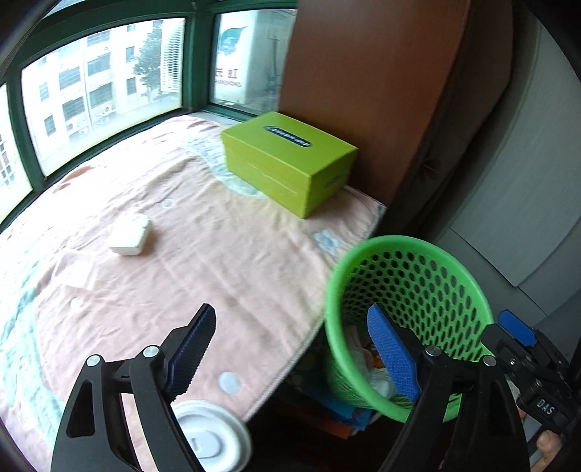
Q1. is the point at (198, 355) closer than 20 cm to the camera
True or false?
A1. true

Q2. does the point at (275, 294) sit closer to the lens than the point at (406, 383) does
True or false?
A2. false

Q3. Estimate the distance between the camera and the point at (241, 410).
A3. 17.7 cm

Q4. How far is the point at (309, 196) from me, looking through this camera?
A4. 32.3 cm

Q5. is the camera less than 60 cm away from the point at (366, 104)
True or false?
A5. true

